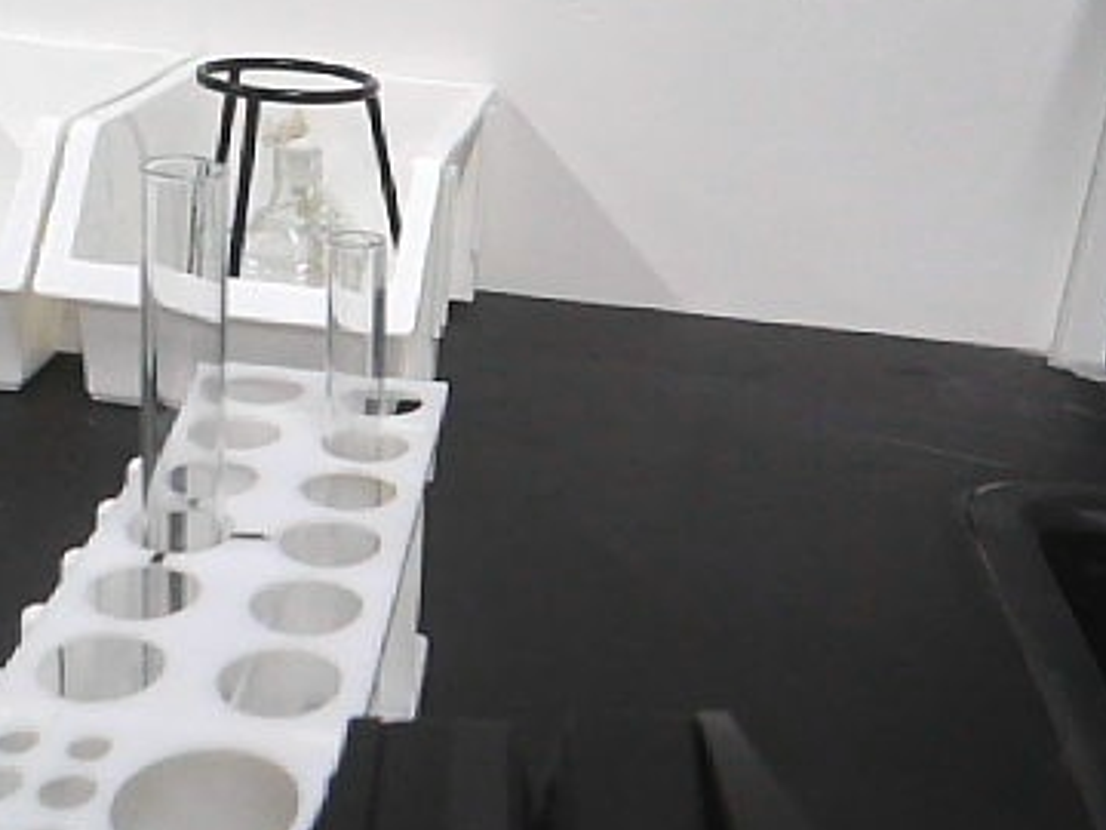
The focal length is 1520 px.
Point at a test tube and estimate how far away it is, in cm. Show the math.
Location: (185, 241)
Edges: (182, 155), (182, 548)
Apparent size = 548 - 155 = 393 px
Physical size ≈ 8.6 cm
Depth = focal length · physical size / apparent size = 1520 · 8.6 / 393 = 33.3 cm
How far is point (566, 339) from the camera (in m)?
0.780
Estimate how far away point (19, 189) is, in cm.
62.8
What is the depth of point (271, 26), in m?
0.801
